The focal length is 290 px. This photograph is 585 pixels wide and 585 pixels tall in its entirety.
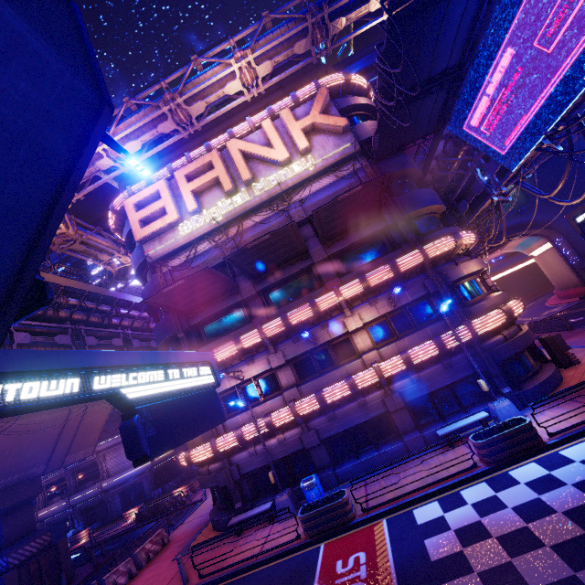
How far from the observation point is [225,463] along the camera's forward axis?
1666cm

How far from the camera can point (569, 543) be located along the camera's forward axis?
270 inches

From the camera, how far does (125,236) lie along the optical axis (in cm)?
2247

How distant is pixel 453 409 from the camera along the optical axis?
1566 cm

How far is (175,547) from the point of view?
17453mm

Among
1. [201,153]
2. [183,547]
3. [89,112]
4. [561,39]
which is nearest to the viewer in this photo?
[89,112]

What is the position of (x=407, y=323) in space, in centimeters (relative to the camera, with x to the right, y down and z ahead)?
(669, 178, 1705)

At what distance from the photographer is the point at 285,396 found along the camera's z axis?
1683 centimetres

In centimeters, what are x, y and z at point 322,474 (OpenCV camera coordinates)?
(159, 979, 1570)

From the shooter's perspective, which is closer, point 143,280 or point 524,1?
point 524,1

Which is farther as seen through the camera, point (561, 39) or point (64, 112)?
point (561, 39)

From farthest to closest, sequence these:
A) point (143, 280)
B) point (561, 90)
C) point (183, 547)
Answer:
point (143, 280)
point (183, 547)
point (561, 90)

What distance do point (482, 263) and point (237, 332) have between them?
15.4m

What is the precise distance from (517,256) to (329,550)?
8416 centimetres

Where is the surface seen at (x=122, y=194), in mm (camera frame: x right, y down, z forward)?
(-12436, -7207, 21453)

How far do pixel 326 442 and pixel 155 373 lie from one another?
14.2m

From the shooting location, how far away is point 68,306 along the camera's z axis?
72.0 ft

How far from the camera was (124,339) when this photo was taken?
90.8 feet

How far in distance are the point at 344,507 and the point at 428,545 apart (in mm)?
3638

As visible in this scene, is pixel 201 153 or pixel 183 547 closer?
pixel 183 547

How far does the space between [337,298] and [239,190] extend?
9558 millimetres

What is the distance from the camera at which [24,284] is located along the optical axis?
4.16 meters

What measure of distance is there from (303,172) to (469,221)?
13.0 meters
